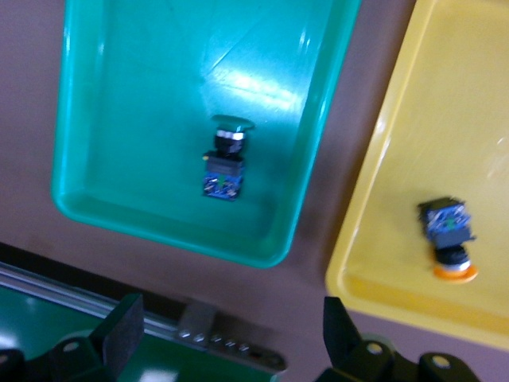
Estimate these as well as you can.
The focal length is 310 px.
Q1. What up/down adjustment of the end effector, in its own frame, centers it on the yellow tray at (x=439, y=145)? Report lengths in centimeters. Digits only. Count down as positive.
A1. -8.9

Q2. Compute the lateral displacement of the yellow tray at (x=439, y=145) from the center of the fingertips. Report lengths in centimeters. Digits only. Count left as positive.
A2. -19.1

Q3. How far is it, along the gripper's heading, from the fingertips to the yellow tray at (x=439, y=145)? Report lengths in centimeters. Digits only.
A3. 14.4

